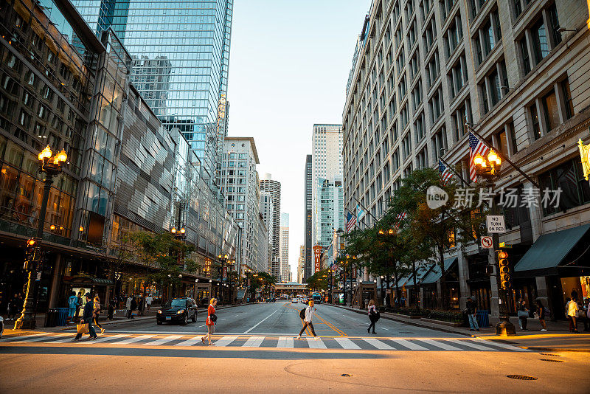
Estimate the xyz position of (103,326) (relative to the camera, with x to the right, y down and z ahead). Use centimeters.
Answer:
(-1175, 795, 2323)

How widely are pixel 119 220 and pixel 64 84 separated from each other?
15.6m

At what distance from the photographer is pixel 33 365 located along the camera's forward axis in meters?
9.61

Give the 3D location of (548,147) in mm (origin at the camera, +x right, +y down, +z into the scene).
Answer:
(15450, -3036, 23078)

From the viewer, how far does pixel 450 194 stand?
2702 cm

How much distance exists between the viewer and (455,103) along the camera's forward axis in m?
37.3

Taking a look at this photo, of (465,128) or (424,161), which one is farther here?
(424,161)

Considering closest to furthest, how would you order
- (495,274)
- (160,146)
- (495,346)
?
(495,346)
(495,274)
(160,146)

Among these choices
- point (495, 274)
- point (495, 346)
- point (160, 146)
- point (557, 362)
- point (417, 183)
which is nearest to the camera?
point (557, 362)

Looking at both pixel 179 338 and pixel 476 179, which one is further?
pixel 476 179

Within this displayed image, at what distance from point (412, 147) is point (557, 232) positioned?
2902 centimetres

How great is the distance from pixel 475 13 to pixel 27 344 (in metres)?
39.6

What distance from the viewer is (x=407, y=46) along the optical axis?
5316cm

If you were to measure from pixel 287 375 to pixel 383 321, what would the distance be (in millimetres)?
24056

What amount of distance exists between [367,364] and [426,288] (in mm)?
38900

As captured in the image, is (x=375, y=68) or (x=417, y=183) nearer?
(x=417, y=183)

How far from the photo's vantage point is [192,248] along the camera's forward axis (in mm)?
44812

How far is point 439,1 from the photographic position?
41.8m

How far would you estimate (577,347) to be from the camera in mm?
13406

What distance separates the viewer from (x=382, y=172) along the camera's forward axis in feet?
215

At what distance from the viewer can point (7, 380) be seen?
795 centimetres

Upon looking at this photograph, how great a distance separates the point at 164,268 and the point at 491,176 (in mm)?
30779

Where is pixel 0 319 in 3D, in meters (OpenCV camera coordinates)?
(-11.57, 4.79, 14.86)
